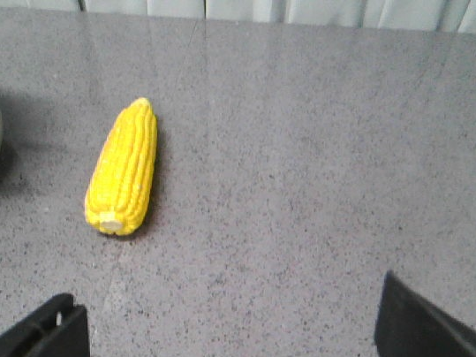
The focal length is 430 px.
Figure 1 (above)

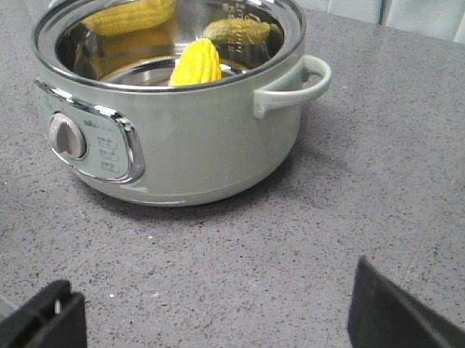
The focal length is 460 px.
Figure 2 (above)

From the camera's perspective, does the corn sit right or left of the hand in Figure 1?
left

